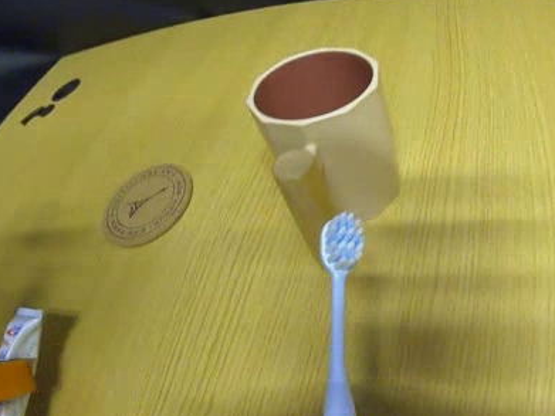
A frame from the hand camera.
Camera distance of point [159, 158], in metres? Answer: ~0.425 metres
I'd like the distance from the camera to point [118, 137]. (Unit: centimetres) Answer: ~48.4 centimetres
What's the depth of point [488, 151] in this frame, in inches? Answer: ~11.6 inches
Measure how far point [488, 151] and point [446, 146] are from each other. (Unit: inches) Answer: ~1.2 inches
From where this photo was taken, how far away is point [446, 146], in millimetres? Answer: ~309 millimetres
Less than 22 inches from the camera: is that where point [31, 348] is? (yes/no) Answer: yes
